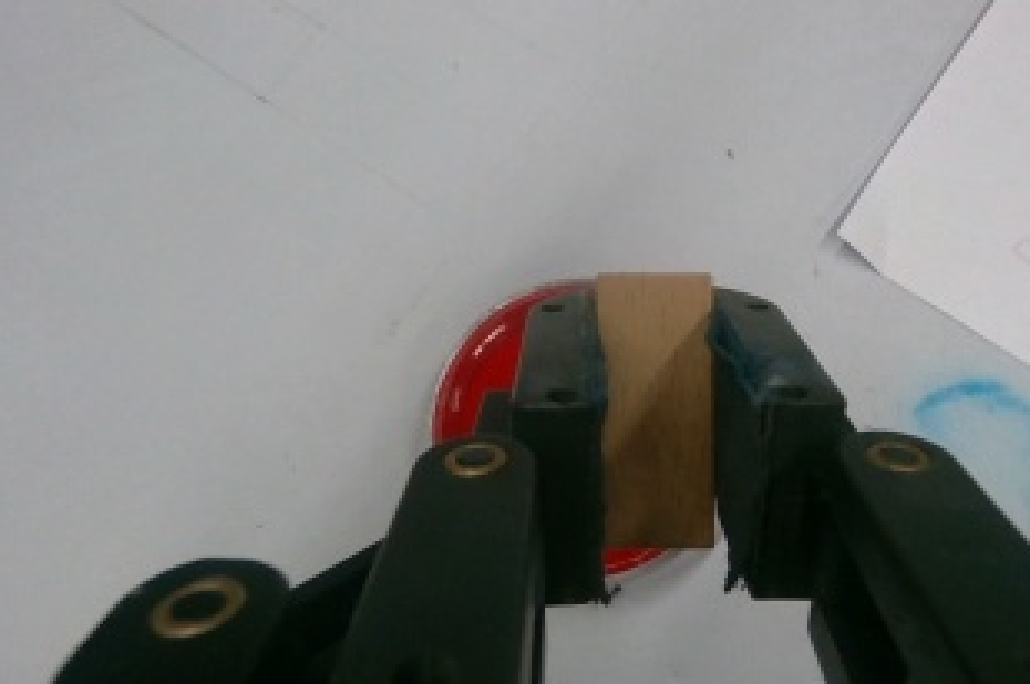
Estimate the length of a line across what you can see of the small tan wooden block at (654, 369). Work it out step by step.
Real size ~ 3.8 cm
Opposite edges: (654, 273), (654, 546)
Size in the image = 546 - 273 = 273 px
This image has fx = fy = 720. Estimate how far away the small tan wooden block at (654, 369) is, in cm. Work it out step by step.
Depth = focal length * real size / size in the image = 720 * 3.8 / 273 = 10.0 cm
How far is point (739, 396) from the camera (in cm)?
8.8
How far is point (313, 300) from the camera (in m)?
0.212
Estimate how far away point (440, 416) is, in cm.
18.7
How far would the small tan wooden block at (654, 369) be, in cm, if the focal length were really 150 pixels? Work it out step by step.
Depth = focal length * real size / size in the image = 150 * 3.8 / 273 = 2.1 cm
